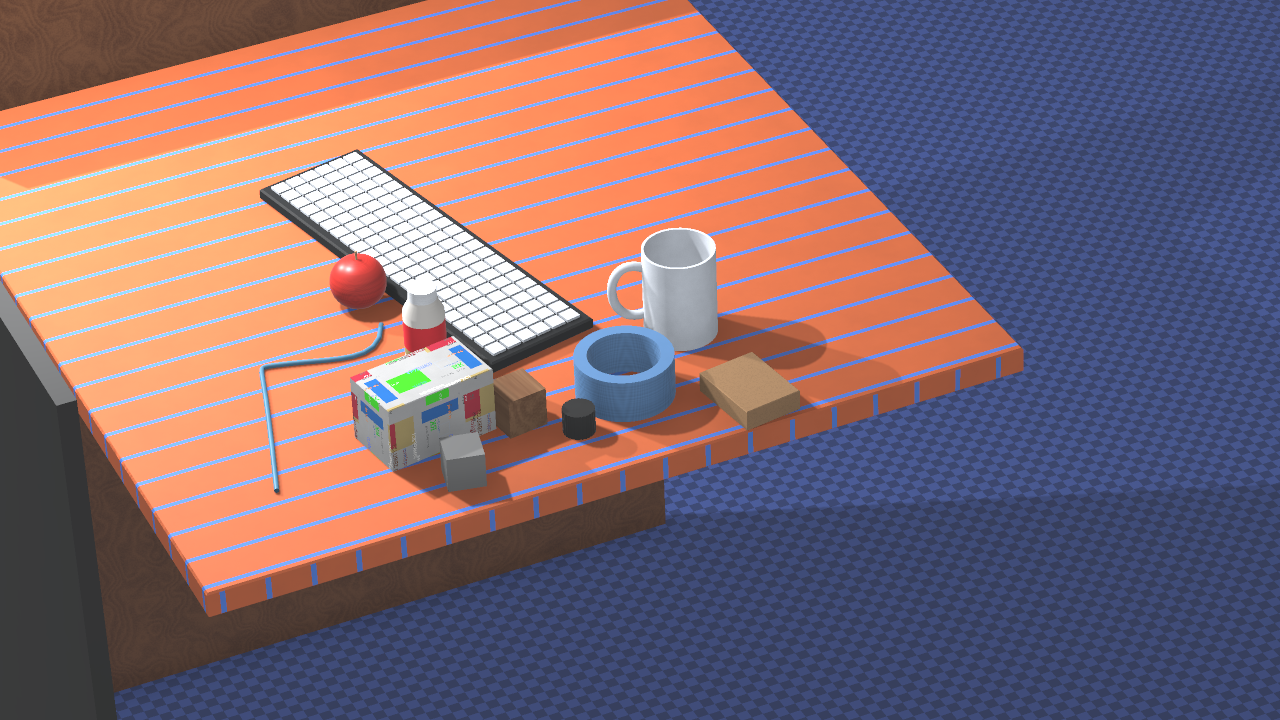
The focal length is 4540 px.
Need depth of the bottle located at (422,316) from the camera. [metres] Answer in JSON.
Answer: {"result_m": 4.64}
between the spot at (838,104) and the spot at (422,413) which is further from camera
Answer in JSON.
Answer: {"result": "spot at (838,104)"}
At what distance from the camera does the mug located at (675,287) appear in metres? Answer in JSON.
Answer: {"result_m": 4.65}
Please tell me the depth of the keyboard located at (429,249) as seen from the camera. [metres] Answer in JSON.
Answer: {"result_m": 4.84}
